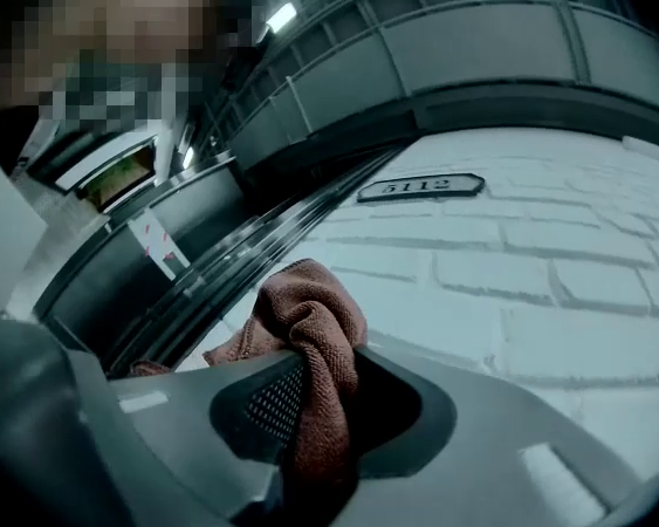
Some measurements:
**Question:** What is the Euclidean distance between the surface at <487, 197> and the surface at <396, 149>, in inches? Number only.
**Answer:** 26.1

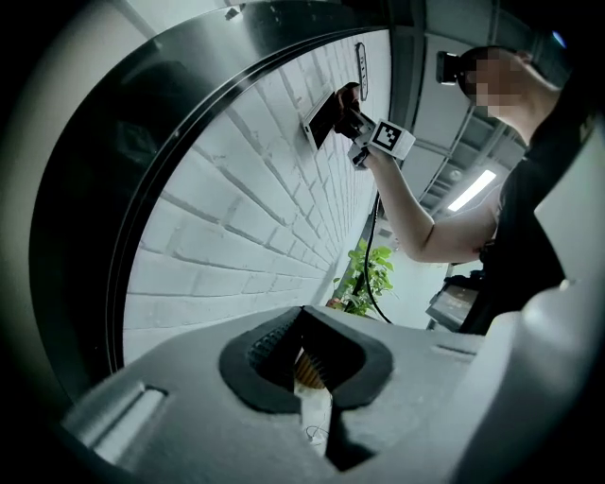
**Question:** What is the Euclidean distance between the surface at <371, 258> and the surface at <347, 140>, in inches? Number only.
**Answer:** 50.0

